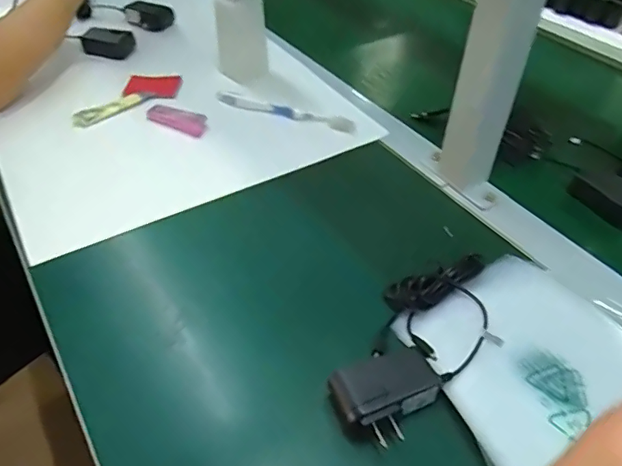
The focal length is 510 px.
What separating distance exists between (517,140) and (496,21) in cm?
20.5

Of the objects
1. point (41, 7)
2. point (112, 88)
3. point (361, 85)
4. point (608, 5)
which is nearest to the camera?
point (41, 7)

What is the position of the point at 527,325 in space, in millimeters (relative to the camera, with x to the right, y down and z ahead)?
(175, 74, 413)

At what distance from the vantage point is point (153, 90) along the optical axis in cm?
69.3

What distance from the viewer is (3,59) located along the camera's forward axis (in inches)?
26.01

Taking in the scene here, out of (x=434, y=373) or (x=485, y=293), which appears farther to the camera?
(x=485, y=293)

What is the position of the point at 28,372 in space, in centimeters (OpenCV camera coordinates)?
(-44.7, 22.1, 81.0)

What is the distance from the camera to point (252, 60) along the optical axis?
71.4 centimetres

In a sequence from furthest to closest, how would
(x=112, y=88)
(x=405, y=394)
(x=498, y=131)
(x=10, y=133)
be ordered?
(x=112, y=88), (x=10, y=133), (x=498, y=131), (x=405, y=394)

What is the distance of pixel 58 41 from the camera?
2.337 ft

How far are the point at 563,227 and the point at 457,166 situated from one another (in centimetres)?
16.3

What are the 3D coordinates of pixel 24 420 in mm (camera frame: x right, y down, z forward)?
(-450, 293, 802)

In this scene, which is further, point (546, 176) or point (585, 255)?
point (546, 176)

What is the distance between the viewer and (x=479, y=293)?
1.424 ft

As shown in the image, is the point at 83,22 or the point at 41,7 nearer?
the point at 41,7

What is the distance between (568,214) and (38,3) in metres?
0.74

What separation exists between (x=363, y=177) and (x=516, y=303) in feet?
0.66

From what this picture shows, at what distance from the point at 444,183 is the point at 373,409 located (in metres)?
0.29

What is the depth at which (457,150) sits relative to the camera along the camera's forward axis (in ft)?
1.74

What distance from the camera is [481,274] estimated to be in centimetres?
45.1

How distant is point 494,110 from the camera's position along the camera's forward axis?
500mm

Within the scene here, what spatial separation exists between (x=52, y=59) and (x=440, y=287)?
61.8 cm

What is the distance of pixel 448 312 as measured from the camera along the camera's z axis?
428 millimetres
